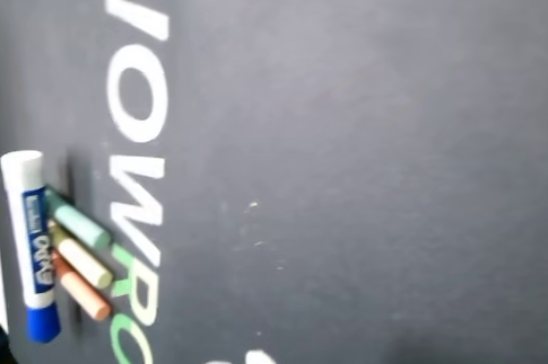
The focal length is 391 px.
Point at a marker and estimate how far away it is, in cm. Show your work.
Position in the image: (31, 243)
Opposite edges: (17, 249), (50, 244)
Apparent size = √((50 − 17)² + (249 − 244)²) = 33 px
Real size ≈ 1.8 cm
Depth = focal length × real size / apparent size = 391 × 1.8 / 33 = 21.3 cm
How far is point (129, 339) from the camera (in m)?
0.21
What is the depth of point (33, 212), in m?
0.21
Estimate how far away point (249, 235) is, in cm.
13.3
